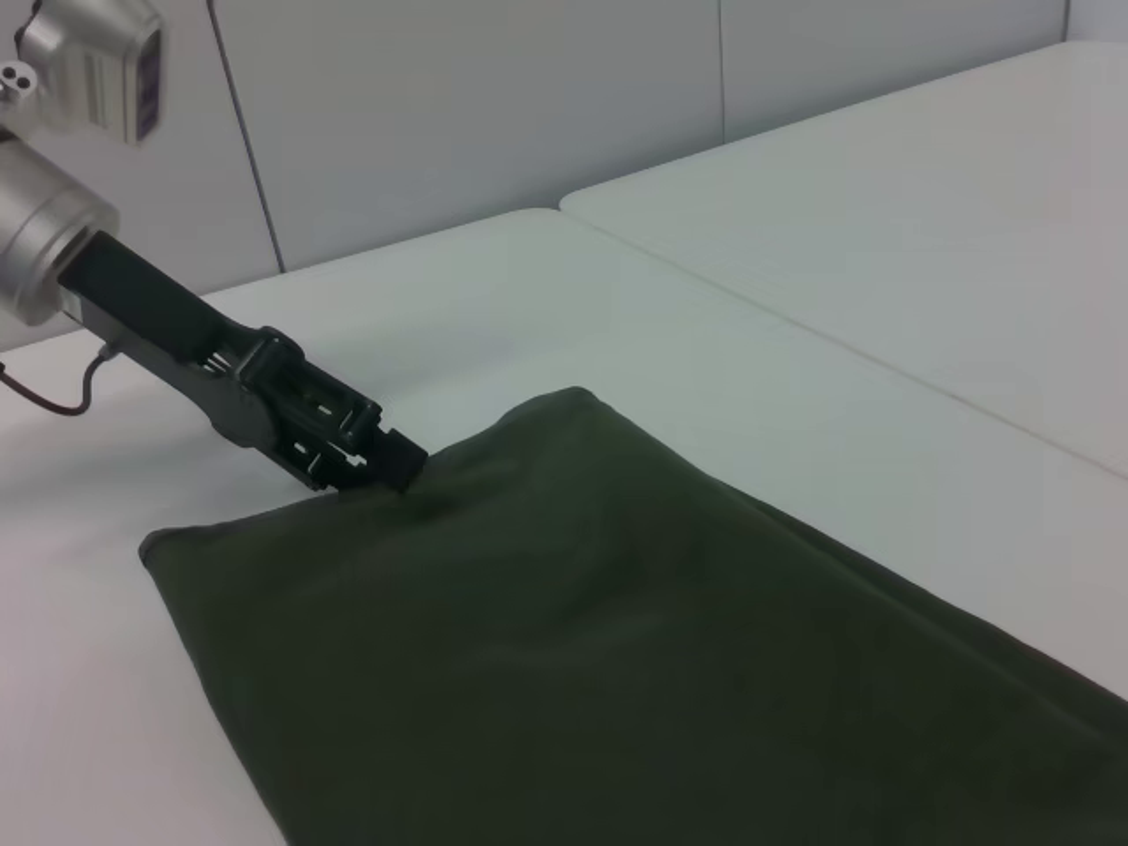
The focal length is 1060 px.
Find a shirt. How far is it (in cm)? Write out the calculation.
Position in the image: (617, 654)
Endpoints: (171, 616), (973, 616)
Size in the image = 973 - 171 = 802 px
Actual size ≈ 29.6 cm
Distance from the camera = focal length · actual size / size in the image = 1060 · 29.6 / 802 = 39.1 cm
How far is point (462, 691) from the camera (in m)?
0.362
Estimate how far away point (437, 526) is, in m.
0.448
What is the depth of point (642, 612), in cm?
38.6
